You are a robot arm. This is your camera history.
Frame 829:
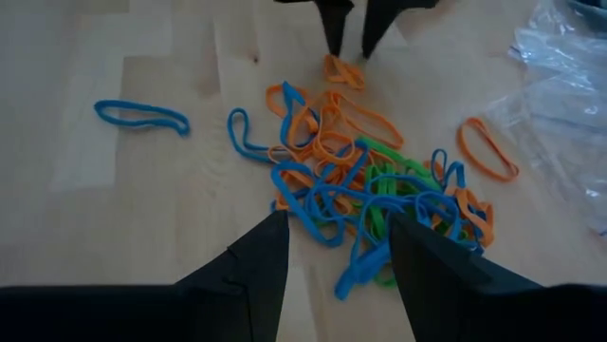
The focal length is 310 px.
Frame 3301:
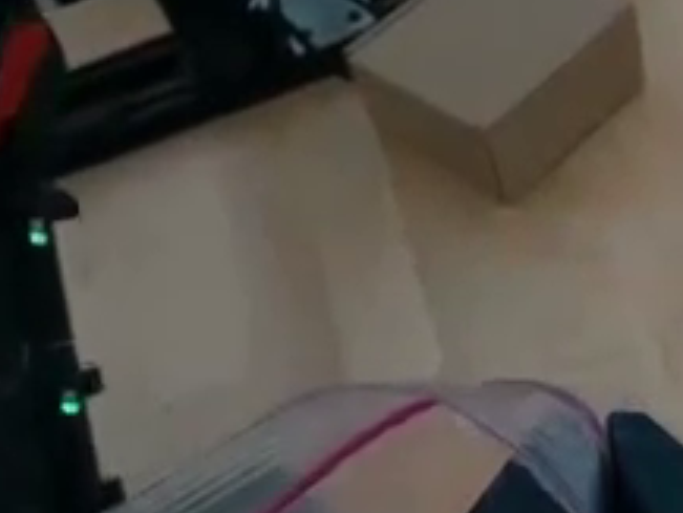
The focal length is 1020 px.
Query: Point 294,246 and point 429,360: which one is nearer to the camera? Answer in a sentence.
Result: That would be point 429,360.
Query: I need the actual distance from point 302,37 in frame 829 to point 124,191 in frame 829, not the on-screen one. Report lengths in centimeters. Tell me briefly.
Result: Close to 23.5 centimeters.
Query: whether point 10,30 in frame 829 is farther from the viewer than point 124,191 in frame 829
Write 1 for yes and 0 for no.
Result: 1
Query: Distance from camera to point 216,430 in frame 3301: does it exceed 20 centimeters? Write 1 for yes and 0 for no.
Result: 1
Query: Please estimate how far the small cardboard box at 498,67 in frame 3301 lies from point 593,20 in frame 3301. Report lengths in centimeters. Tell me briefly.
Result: ~5.1 centimeters
